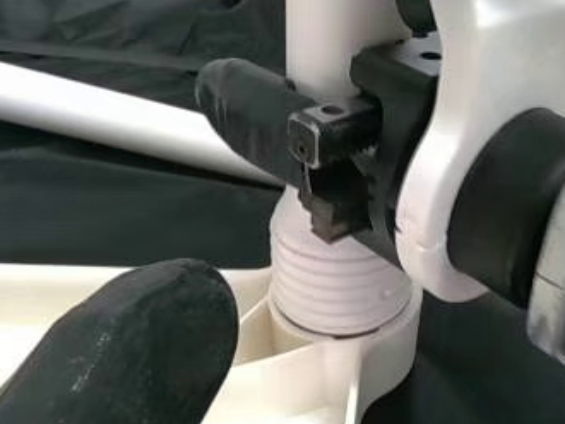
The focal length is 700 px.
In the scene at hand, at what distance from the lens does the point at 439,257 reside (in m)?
0.165

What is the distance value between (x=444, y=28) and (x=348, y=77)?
0.044m

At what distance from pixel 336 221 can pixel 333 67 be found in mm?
41

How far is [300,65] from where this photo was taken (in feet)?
0.640

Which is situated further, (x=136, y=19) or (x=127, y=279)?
(x=136, y=19)

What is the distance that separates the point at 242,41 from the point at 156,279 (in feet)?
1.342

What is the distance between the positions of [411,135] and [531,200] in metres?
0.034

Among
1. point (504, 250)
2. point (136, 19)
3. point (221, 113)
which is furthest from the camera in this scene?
point (136, 19)

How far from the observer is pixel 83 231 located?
31.5 centimetres

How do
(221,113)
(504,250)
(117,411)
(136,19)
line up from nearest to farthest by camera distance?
(117,411), (504,250), (221,113), (136,19)

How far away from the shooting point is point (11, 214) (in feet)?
1.061

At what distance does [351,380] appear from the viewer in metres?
0.218

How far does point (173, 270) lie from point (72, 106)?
0.993ft

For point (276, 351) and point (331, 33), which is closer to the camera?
point (331, 33)

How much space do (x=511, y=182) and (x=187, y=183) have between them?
0.218 m

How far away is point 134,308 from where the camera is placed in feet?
0.261

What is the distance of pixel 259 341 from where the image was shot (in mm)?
247

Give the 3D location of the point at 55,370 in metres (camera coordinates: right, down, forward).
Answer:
(-0.022, 0.015, 0.070)

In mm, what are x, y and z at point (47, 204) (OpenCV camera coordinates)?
(-105, -3, 332)

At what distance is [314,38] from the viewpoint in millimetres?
187

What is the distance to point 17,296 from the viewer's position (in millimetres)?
255

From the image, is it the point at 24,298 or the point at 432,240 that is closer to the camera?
the point at 432,240

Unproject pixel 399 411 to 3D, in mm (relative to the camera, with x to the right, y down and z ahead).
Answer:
(38, 65, 223)
